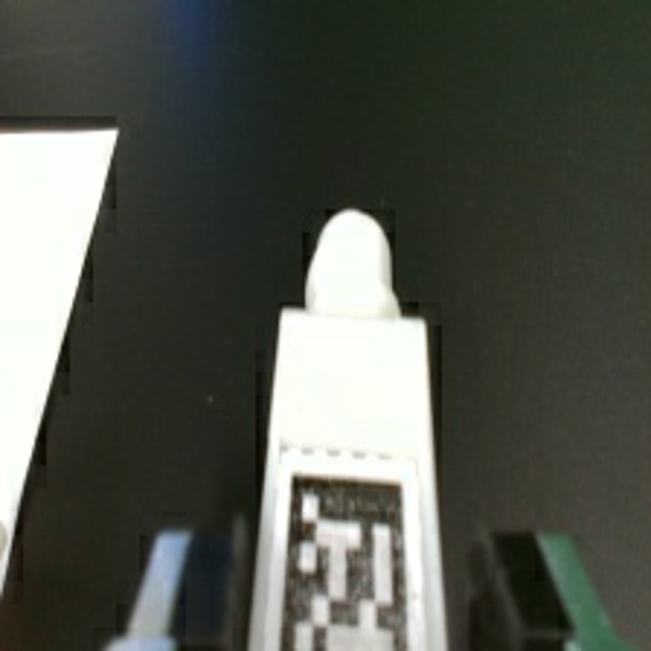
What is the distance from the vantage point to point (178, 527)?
111mm

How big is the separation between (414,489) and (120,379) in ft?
0.29

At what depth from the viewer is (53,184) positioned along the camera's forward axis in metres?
0.16

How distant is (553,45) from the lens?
7.87 inches

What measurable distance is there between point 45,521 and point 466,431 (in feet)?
0.35

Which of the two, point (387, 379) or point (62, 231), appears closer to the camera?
point (387, 379)

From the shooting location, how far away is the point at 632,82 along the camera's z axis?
18.9 centimetres

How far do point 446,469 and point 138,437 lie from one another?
8.0 cm

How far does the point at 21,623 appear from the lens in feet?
0.33

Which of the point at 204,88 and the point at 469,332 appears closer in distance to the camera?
the point at 469,332

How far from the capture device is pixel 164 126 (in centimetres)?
17.4

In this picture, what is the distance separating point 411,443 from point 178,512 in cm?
6.1

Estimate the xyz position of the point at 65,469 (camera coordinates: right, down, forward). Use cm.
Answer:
(-6.7, 2.1, 11.7)

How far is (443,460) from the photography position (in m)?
0.12

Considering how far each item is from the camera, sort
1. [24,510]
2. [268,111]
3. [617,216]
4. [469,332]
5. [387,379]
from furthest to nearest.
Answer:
[268,111] → [617,216] → [469,332] → [24,510] → [387,379]

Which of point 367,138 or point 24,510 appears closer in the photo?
point 24,510

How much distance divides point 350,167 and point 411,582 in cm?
10.8

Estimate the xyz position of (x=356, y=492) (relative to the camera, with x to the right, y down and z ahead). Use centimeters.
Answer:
(0.4, 1.7, 8.0)

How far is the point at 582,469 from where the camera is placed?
0.12 m

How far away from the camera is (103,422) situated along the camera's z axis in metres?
0.12

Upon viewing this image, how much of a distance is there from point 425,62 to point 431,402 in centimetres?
10.1

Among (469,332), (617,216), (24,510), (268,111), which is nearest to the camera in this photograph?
(24,510)

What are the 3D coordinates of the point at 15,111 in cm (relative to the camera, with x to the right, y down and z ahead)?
(-12.1, -4.5, 17.8)
